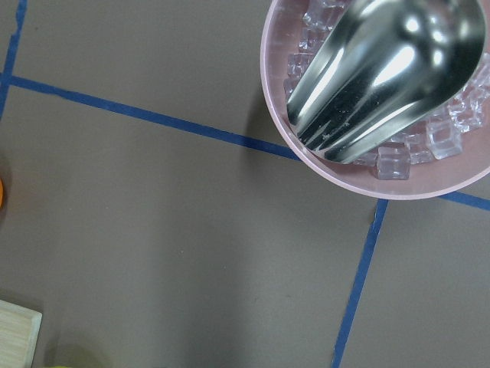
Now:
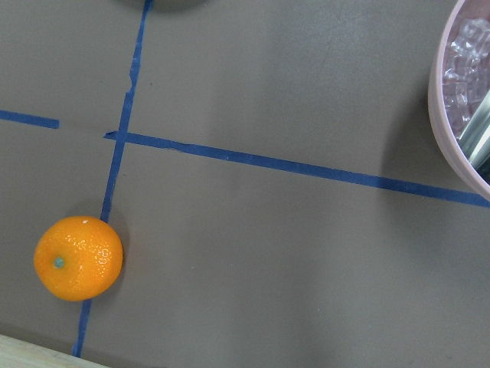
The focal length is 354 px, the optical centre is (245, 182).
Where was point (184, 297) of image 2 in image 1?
[62, 235]
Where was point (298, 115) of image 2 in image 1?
[175, 72]
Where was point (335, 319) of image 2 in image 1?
[196, 259]
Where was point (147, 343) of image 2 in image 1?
[26, 276]
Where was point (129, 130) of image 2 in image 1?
[13, 73]
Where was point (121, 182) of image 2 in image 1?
[4, 124]
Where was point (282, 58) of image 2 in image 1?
[164, 15]
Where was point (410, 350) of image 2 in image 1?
[257, 288]
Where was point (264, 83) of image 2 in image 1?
[145, 38]
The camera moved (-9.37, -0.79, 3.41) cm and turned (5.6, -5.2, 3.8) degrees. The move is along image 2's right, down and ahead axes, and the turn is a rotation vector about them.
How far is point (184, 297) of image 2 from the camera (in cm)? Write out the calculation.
Match in image 1: (62, 235)
Lens distortion: small
With the camera's turn undone = (62, 235) rotated by (-5.6, 5.2, -3.8) degrees = (103, 279)
Shift in x = 103 - 184 = -81 px
Pixels from centre = 103 - 245 = -142 px
Depth = (focal length × move right - pixels from centre × move ahead) / shift = (354 × (-9.37) - (-142) × 3.41) / (-81) = (-3316.98 - (-484.22)) / (-81) = -2832.76 / (-81) = 35.0 cm
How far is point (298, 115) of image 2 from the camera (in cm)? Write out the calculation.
Match in image 1: (175, 72)
Lens distortion: small
With the camera's turn undone = (175, 72) rotated by (-5.6, 5.2, -3.8) degrees = (203, 114)
Shift in x = 203 - 298 = -95 px
Pixels from centre = 203 - 245 = -42 px
Depth = (focal length × move right - pixels from centre × move ahead) / shift = (354 × (-9.37) - (-42) × 3.41) / (-95) = (-3316.98 - (-143.22)) / (-95) = -3173.76 / (-95) = 33.4 cm
